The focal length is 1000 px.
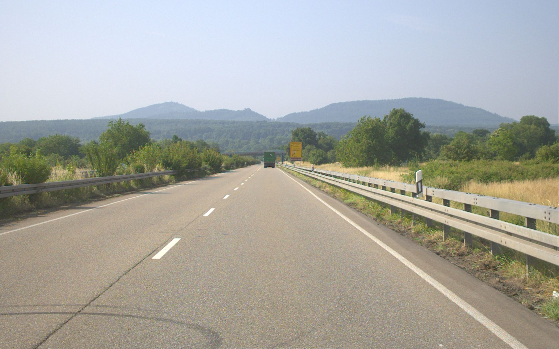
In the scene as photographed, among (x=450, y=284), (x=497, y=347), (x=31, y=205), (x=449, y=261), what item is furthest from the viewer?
(x=31, y=205)

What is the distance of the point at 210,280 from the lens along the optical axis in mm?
12400

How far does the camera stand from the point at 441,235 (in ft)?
64.8

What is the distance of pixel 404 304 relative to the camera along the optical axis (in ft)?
34.6

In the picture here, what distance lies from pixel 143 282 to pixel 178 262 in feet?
8.06

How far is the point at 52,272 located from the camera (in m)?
13.3

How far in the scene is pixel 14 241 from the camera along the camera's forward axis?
18138mm

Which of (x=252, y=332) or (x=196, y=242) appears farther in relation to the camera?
(x=196, y=242)

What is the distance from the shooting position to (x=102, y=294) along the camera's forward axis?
36.7ft

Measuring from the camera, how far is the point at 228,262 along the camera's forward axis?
14.6 metres

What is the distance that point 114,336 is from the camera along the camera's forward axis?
8.56 m

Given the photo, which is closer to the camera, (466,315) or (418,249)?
(466,315)

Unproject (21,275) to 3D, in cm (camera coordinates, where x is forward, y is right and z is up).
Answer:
(1310, -336, -136)

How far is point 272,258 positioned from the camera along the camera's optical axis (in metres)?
15.2

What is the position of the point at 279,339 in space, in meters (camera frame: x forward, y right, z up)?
(8.51, 0.01, -1.43)

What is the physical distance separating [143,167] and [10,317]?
47727 millimetres

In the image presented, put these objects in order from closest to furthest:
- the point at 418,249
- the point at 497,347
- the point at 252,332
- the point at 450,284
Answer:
the point at 497,347, the point at 252,332, the point at 450,284, the point at 418,249

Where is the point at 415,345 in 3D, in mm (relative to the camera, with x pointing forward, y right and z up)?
(8253, 1141, -1440)

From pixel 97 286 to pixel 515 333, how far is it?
5214 mm

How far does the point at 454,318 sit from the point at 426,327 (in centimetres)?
61

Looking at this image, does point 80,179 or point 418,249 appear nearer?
point 418,249

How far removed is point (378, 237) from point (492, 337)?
1070 cm

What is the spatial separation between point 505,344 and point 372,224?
15.0m
